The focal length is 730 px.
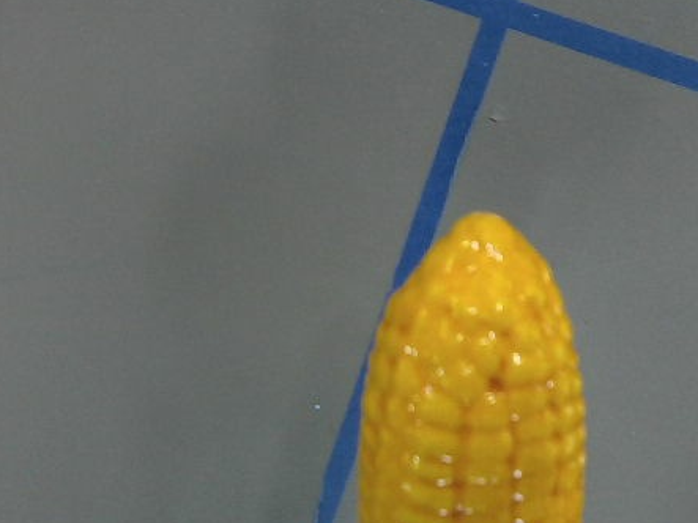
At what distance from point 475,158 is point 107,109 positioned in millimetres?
150

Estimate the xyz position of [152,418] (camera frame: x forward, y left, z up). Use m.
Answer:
(0.326, 0.085, -0.068)

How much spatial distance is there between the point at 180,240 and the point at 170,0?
9.6 centimetres

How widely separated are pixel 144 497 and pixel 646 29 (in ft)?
0.945

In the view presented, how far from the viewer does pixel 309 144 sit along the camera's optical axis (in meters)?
0.286

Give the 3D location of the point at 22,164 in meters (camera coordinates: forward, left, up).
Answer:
(0.311, 0.136, 0.041)

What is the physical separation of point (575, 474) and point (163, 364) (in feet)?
0.684

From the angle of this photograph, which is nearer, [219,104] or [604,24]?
[604,24]

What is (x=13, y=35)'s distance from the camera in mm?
299

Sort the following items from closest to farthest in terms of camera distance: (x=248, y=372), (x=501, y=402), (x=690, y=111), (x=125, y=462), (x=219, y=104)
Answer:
(x=501, y=402) < (x=690, y=111) < (x=219, y=104) < (x=248, y=372) < (x=125, y=462)

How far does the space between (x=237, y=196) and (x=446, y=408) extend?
0.173 metres

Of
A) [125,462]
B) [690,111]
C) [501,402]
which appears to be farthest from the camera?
[125,462]

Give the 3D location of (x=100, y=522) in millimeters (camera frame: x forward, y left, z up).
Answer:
(344, 112, -117)

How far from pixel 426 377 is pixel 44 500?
0.867 feet

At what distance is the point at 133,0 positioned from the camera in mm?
286

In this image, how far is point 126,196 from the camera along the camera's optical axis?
0.305 metres

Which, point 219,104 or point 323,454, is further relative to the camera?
point 323,454

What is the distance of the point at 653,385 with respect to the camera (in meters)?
0.294

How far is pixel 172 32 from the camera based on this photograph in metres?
0.286

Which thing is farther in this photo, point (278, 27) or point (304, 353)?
point (304, 353)

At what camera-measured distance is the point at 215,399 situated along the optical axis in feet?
1.045

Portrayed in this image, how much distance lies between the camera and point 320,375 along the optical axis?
1.006 feet

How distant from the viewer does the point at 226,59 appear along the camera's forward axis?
0.285 m
